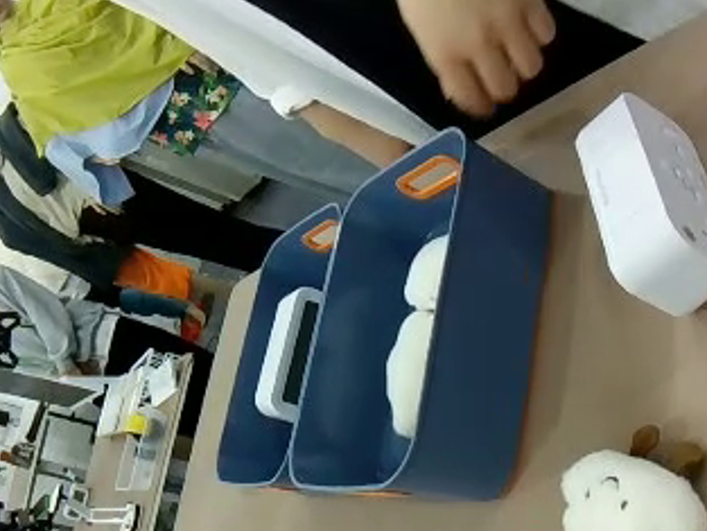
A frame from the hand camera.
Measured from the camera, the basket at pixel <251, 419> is 0.877 m away.
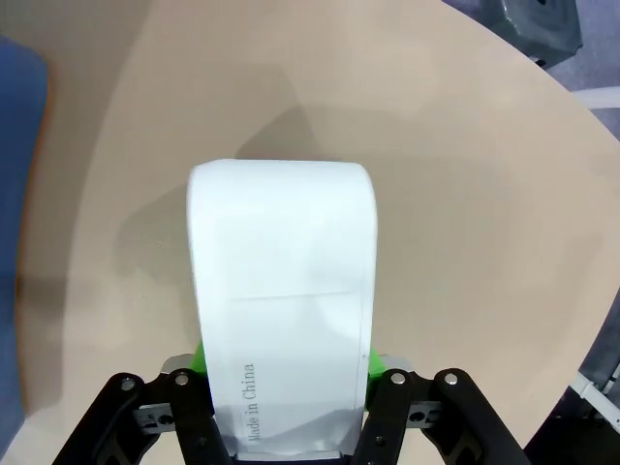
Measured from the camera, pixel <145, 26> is 0.129 m away.
